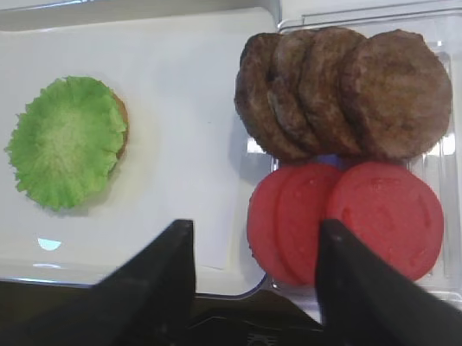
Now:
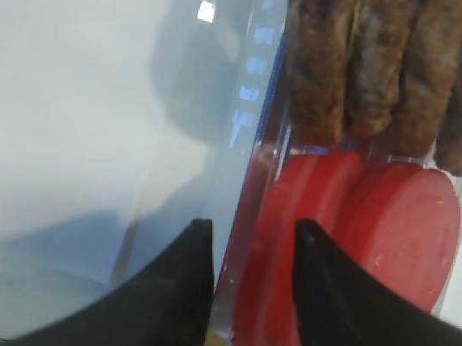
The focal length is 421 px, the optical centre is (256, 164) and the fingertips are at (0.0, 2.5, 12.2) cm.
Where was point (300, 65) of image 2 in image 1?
[245, 122]
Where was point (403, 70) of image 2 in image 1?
[304, 112]
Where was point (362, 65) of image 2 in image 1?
[277, 115]
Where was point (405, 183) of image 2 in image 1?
[350, 171]
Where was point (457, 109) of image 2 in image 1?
[352, 121]
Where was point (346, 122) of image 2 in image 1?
[294, 144]
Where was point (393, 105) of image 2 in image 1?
[303, 128]
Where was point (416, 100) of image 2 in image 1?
[314, 122]
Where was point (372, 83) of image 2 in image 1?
[284, 121]
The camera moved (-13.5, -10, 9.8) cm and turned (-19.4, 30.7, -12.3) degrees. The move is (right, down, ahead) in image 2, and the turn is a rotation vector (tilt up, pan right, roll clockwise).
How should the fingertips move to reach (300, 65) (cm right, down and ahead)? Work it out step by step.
Match in image 1: (245, 122)
Lens distortion: small
Without the rotation = (245, 122) rotated by (19.4, -30.7, 12.3) degrees = (6, -91)
Disparity in x = 6 - 300 = -294 px
Pixels from centre = 6 - 256 = -250 px
Depth = (focal length · move right - pixels from centre · move ahead) / disparity = (421 · (-13.5) - (-250) · 9.8) / (-294) = (-5683.5 - (-2450)) / (-294) = -3233.5 / (-294) = 11.0 cm
Right of the camera = (x - centre x) · depth / focal length = (300 - 256) · 11.0 / 421 = 1.1 cm
Down from the camera = (y - centre y) · depth / focal length = (65 - 164) · 11.0 / 421 = -2.6 cm
Offset = (right, down, depth) - fingertips = (1.1, -2.6, 11.0) - (0.0, 2.5, 12.2) = (1.1, -5.1, -1.2) cm
Between the fingers? no
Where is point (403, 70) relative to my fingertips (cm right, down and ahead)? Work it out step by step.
Match in image 1: (304, 112)
Lens distortion: small
Without the rotation = (304, 112) rotated by (19.4, -30.7, 12.3) degrees = (89, -73)
Disparity in x = 89 - 403 = -314 px
Pixels from centre = 89 - 256 = -167 px
Depth = (focal length · move right - pixels from centre · move ahead) / disparity = (421 · (-13.5) - (-167) · 9.8) / (-314) = (-5683.5 - (-1636.6)) / (-314) = -4046.9 / (-314) = 12.9 cm
Right of the camera = (x - centre x) · depth / focal length = (403 - 256) · 12.9 / 421 = 4.5 cm
Down from the camera = (y - centre y) · depth / focal length = (70 - 164) · 12.9 / 421 = -2.9 cm
Offset = (right, down, depth) - fingertips = (4.5, -2.9, 12.9) - (0.0, 2.5, 12.2) = (4.5, -5.4, 0.7) cm
Between the fingers? no
